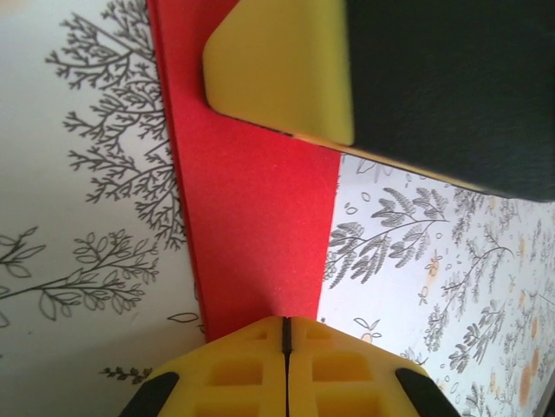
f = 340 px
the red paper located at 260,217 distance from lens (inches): 4
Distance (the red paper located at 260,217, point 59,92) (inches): 2
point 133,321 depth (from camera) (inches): 3
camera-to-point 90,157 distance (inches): 3
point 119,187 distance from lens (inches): 3
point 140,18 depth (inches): 3
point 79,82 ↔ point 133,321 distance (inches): 2
